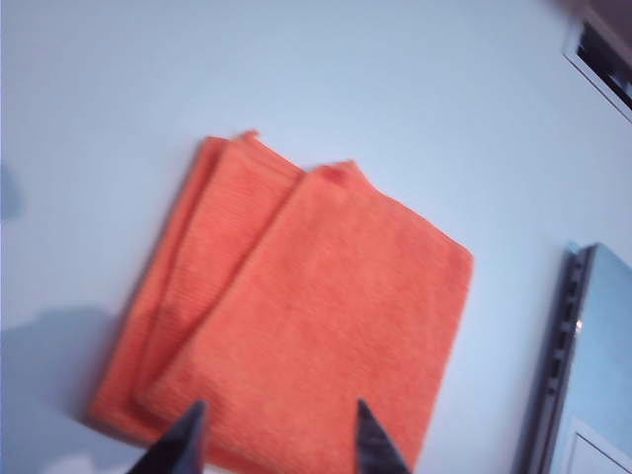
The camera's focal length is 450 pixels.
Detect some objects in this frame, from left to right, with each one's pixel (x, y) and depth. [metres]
red folded cloth: [276, 295], 0.218 m
black and white device: [598, 42], 0.458 m

